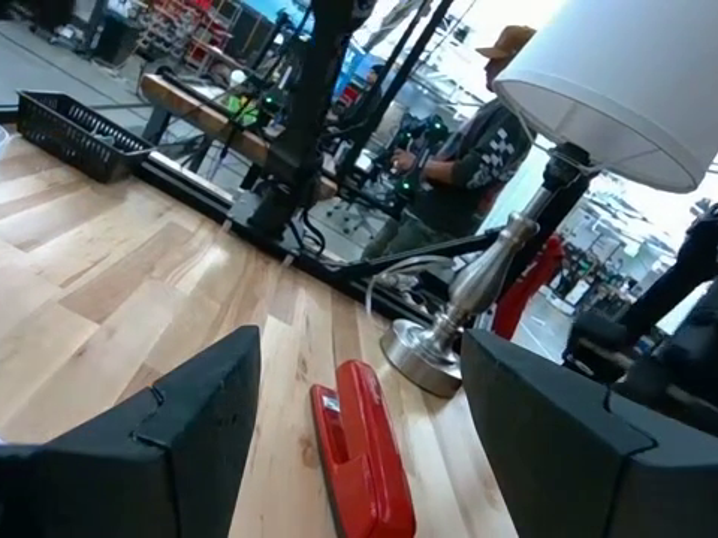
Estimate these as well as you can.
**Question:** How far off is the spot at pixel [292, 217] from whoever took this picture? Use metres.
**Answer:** About 0.77 m

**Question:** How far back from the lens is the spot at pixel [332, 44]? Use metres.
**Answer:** About 0.60 m

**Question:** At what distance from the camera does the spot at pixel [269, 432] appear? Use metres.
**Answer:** About 0.39 m

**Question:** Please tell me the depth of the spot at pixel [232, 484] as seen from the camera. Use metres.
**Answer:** About 0.08 m

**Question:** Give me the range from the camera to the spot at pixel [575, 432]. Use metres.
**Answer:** About 0.07 m

